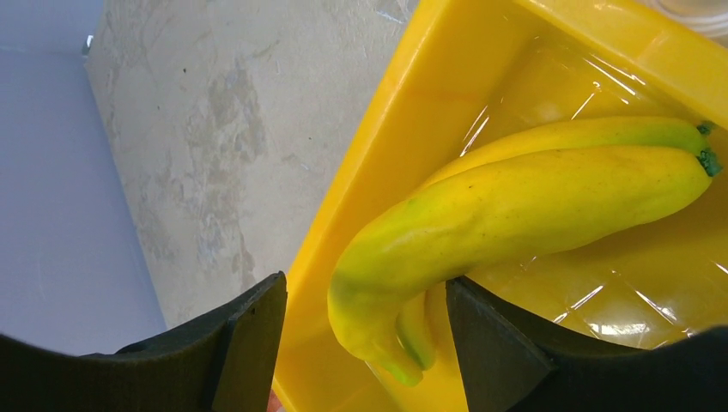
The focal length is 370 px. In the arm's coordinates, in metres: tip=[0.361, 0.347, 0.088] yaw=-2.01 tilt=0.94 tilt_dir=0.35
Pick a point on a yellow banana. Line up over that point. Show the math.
Yellow banana: at (539, 202)
Spot straight below the gripper: (366, 276)
Offset right in the image ≈ 0.062 m
Offset up in the image ≈ 0.037 m
Image right, in the arm's axes = (cos(yaw), sin(yaw)) = (cos(-2.01), sin(-2.01)) = (-0.425, -0.905)
Image up, in the arm's axes = (-sin(yaw), cos(yaw)) = (0.905, -0.425)
Move = offset right × image right + offset up × image up = 0.062 × (-0.425, -0.905) + 0.037 × (0.905, -0.425) = (0.007, -0.072) m
Goal = tip + move = (0.361, 0.347) + (0.007, -0.072) = (0.368, 0.275) m
Distance to move = √(0.007² + (-0.072)²) = 0.072 m
Lined up to begin with (within 0.02 m)? 0.072 ≥ 0.02, so no
